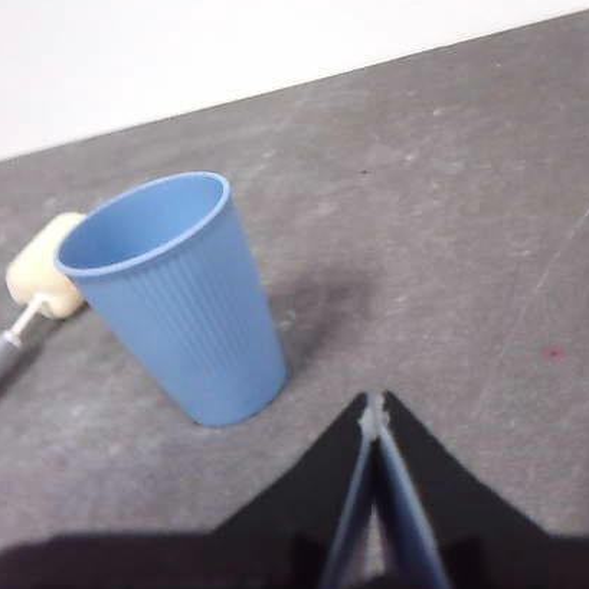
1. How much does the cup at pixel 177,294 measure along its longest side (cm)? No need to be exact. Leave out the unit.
12
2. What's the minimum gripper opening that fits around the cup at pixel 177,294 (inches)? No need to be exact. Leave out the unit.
3
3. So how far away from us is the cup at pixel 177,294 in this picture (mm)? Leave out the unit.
271
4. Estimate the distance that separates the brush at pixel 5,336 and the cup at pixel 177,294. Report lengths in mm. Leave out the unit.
220
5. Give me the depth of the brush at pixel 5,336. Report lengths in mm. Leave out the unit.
422
